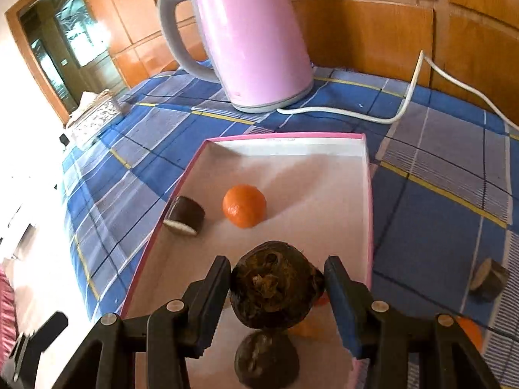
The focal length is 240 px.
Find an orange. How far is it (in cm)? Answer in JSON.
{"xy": [244, 206], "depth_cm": 18.7}
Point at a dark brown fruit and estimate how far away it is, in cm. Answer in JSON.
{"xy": [276, 287], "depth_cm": 10.1}
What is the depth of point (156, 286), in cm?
19.2
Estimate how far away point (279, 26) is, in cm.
23.8
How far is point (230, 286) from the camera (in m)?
0.109
